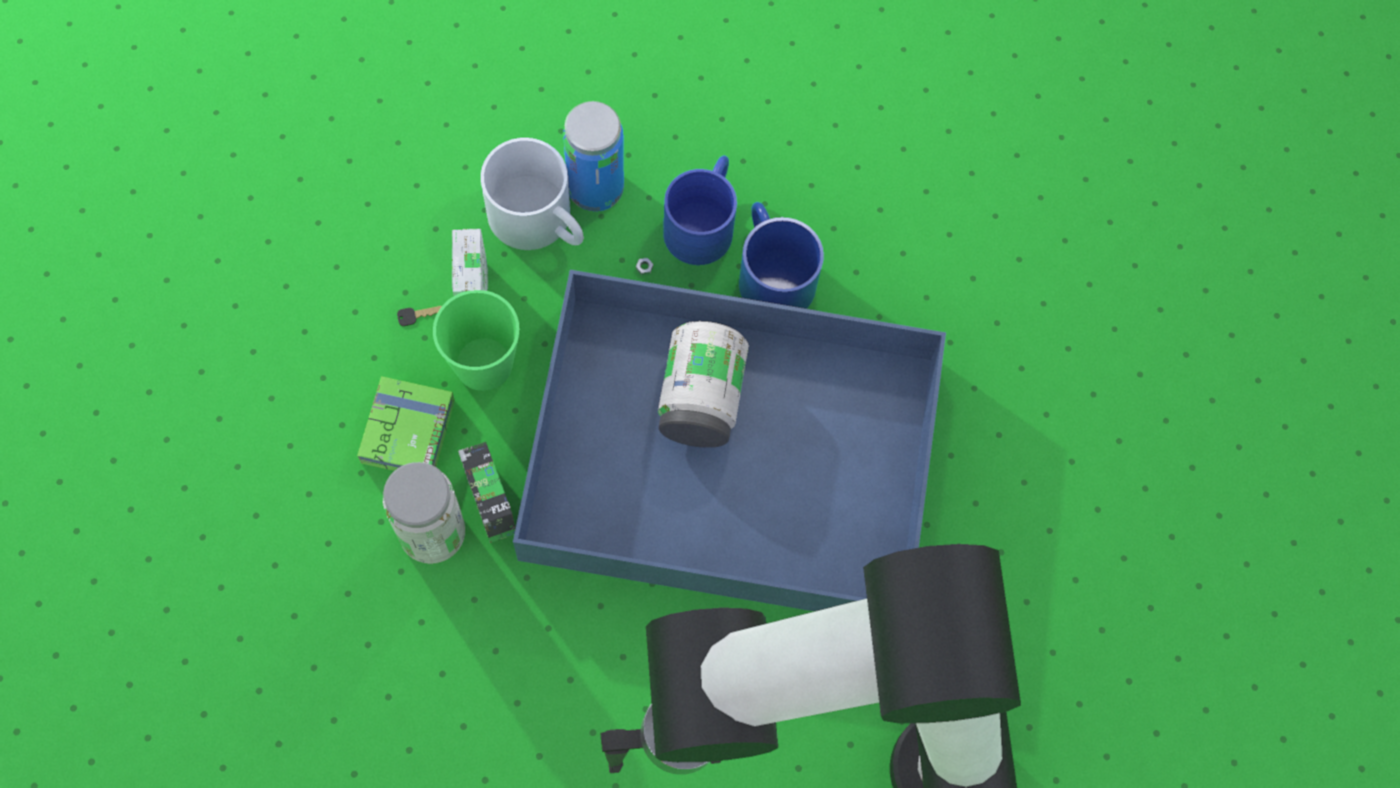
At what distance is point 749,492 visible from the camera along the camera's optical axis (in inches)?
73.21

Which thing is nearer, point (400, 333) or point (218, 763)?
point (218, 763)

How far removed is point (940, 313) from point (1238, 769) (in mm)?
566

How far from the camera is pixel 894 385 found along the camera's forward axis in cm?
190.6

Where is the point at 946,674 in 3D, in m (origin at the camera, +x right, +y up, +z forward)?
(0.148, -0.168, 1.061)

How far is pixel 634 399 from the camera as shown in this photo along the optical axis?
1.890m

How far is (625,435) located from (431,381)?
0.217m

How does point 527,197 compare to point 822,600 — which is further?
point 527,197

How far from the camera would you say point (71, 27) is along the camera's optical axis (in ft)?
6.634

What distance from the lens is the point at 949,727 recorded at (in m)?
1.261

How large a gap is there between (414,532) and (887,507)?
1.630 ft

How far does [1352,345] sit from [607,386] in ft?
2.687

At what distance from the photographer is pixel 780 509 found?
1854 mm

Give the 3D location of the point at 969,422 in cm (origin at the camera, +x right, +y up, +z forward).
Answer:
(28.9, -3.1, 189.8)

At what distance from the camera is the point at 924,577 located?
108.3 cm

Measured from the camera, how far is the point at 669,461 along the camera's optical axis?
6.129ft

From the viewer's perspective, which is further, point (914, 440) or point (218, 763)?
point (914, 440)
